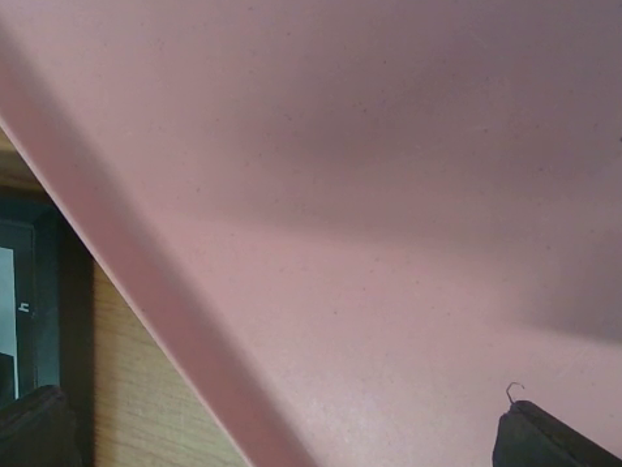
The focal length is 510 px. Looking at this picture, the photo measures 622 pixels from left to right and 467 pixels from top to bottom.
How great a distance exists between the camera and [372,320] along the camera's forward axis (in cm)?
12.8

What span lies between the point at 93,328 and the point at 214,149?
71mm

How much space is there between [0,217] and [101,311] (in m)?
0.039

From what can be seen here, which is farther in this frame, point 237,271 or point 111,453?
point 111,453

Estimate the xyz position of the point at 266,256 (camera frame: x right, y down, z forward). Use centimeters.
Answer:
(-1.2, 0.6, 13.3)

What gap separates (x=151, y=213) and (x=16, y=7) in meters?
0.070

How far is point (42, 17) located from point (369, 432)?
0.144 meters

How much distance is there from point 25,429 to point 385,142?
0.091 meters

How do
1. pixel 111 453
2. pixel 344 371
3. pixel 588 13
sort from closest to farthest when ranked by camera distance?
1. pixel 588 13
2. pixel 344 371
3. pixel 111 453

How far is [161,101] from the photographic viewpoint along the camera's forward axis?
0.435 feet

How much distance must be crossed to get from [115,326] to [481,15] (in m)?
0.129

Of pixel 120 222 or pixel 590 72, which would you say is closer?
pixel 590 72

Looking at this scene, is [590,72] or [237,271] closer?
[590,72]

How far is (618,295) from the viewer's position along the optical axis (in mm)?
112

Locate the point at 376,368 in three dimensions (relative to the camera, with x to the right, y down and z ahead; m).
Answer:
(0.016, 0.034, 0.130)

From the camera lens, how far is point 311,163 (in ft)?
0.411

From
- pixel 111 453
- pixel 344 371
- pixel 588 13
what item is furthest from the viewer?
pixel 111 453

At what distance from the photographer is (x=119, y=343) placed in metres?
0.153

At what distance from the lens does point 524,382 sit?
0.397 ft

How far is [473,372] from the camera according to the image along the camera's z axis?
0.124 metres

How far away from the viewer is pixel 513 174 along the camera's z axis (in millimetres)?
114

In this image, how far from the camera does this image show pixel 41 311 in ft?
0.457

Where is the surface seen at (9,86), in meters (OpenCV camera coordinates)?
(-0.083, -0.041, 0.137)
